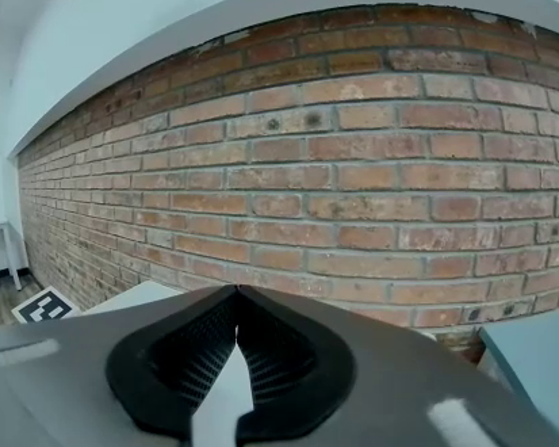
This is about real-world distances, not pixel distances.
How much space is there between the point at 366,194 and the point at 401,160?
0.303 feet

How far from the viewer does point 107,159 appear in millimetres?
547

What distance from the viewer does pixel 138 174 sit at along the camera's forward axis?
51.5 cm

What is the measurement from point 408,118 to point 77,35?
1.071 meters

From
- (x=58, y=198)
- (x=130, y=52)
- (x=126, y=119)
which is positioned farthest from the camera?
(x=58, y=198)

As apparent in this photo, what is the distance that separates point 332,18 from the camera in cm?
30.7

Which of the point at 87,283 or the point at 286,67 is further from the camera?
the point at 87,283

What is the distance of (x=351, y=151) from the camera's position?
14.63 inches

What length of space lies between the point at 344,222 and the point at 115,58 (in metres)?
0.678

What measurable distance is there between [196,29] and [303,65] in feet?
0.804

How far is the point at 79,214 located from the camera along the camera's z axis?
2.184ft

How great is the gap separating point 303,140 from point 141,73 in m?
0.569

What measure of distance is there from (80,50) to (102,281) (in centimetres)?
93.4

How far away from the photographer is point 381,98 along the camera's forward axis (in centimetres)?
33.4

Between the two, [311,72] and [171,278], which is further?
[171,278]

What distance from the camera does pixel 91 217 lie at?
2.080 ft

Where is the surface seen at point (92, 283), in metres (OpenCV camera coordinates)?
(-0.874, 0.328, 0.728)

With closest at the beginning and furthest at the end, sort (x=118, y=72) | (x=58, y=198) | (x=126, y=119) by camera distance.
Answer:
(x=118, y=72) < (x=126, y=119) < (x=58, y=198)

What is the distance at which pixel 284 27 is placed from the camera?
33.3 centimetres

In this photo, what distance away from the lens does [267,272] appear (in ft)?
1.532

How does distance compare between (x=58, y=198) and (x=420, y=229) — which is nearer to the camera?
(x=420, y=229)

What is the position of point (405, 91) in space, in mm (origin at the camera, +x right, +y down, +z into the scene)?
(251, -239, 319)

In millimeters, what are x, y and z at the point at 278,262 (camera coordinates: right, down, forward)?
(-2, 86, 454)
